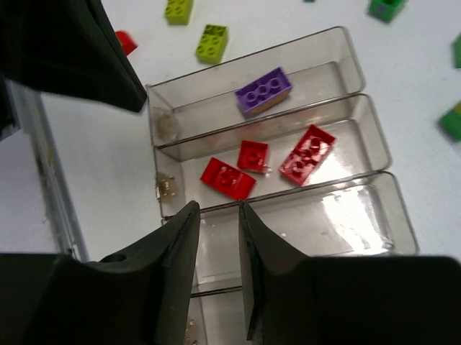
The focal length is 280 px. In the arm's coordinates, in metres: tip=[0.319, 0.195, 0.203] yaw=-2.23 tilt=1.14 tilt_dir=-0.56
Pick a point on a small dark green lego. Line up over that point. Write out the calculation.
Small dark green lego: pixel (385, 10)
Where the gripper would land: (262, 229)
Gap right in the image ≈ 0.152 m
Gap up in the image ≈ 0.248 m
Image right, in the arm's axes = (cos(yaw), sin(yaw)) = (cos(-2.23), sin(-2.23)) = (-0.612, -0.790)
Image up, in the arm's axes = (-sin(yaw), cos(yaw)) = (0.790, -0.612)
Move = gap right × image right + gap up × image up = 0.152 × (-0.612, -0.790) + 0.248 × (0.790, -0.612) = (0.103, -0.272) m
Target = tip + move = (0.319, 0.195) + (0.103, -0.272) = (0.422, -0.077) m
Distance to move = √(0.103² + (-0.272)²) = 0.291 m
Lined up to begin with (within 0.02 m)? 0.291 ≥ 0.02, so no
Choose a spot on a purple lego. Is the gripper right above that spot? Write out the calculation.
Purple lego: pixel (271, 89)
Where the gripper would land: (262, 229)
Gap right in the image ≈ 0.017 m
Gap up in the image ≈ 0.162 m
Image right, in the arm's axes = (cos(yaw), sin(yaw)) = (cos(-2.23), sin(-2.23)) = (-0.612, -0.790)
Image up, in the arm's axes = (-sin(yaw), cos(yaw)) = (0.790, -0.612)
Move = gap right × image right + gap up × image up = 0.017 × (-0.612, -0.790) + 0.162 × (0.790, -0.612) = (0.118, -0.113) m
Target = tip + move = (0.319, 0.195) + (0.118, -0.113) = (0.437, 0.082) m
Distance to move = √(0.118² + (-0.113)²) = 0.163 m
Lined up (within 0.02 m)? 0.163 ≥ 0.02, so no
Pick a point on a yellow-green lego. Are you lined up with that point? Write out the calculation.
Yellow-green lego: pixel (215, 37)
Where the gripper would land: (262, 229)
Gap right in the image ≈ -0.053 m
Gap up in the image ≈ 0.246 m
Image right, in the arm's axes = (cos(yaw), sin(yaw)) = (cos(-2.23), sin(-2.23)) = (-0.612, -0.790)
Image up, in the arm's axes = (-sin(yaw), cos(yaw)) = (0.790, -0.612)
Move = gap right × image right + gap up × image up = -0.053 × (-0.612, -0.790) + 0.246 × (0.790, -0.612) = (0.227, -0.109) m
Target = tip + move = (0.319, 0.195) + (0.227, -0.109) = (0.546, 0.086) m
Distance to move = √(0.227² + (-0.109)²) = 0.252 m
Lined up (within 0.02 m)? 0.252 ≥ 0.02, so no
